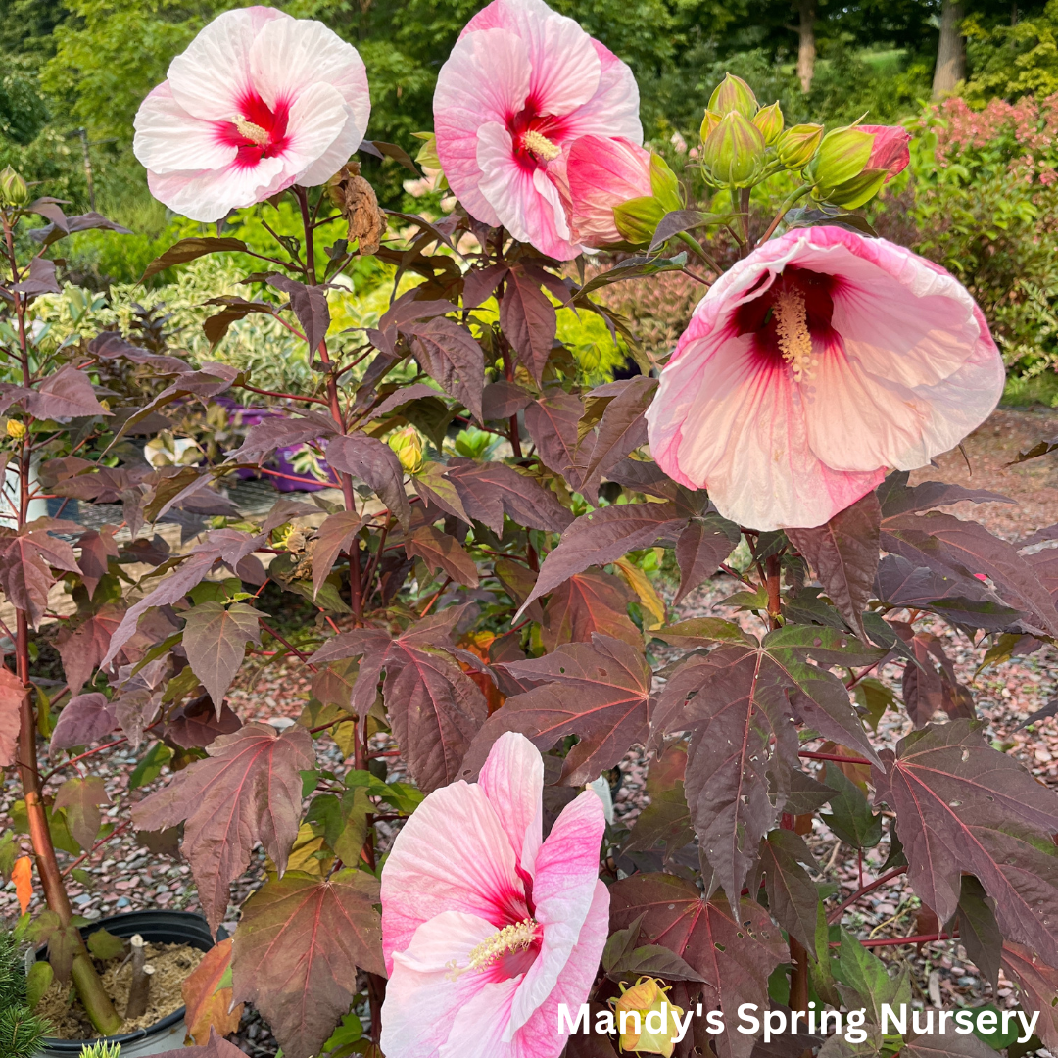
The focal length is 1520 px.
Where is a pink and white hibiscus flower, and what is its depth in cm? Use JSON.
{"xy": [821, 375], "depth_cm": 76.5}
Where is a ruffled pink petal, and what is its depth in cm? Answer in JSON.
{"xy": [560, 896], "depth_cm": 72.6}
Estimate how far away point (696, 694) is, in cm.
77.7
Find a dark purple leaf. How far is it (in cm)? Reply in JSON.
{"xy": [576, 706], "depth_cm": 83.1}
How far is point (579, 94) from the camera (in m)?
0.993
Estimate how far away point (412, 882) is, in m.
0.785
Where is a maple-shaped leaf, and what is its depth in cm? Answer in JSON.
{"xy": [752, 733], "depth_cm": 75.5}
